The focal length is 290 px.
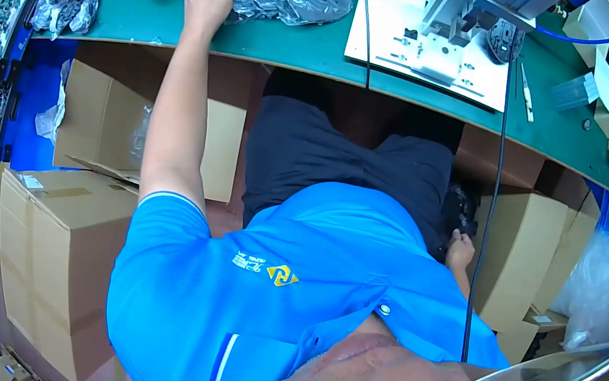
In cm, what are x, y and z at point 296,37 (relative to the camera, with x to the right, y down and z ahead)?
(-1.2, -25.6, 44.4)

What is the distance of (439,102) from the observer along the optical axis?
443mm

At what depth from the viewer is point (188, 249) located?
26.3cm

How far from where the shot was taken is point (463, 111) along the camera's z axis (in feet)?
1.45

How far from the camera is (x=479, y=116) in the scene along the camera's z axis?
443 millimetres

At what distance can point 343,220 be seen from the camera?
39.0cm

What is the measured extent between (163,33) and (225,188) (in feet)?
1.61

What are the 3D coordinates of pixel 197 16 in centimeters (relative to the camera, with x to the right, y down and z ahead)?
(-16.1, -25.8, 36.0)

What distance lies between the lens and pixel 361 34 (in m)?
0.41

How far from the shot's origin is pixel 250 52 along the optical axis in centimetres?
45.4

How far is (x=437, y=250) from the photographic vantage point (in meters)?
0.61

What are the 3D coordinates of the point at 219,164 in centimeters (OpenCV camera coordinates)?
(-24.7, -7.2, 81.7)

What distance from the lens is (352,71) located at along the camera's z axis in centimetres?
44.7
